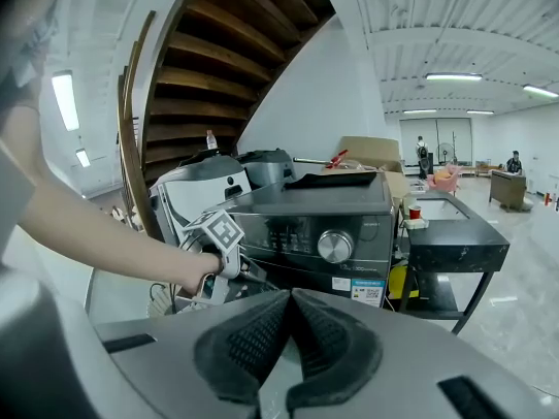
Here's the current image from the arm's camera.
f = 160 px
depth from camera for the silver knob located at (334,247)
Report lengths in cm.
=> 28.3 centimeters or so.
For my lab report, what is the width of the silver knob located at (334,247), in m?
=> It's about 0.064 meters across.
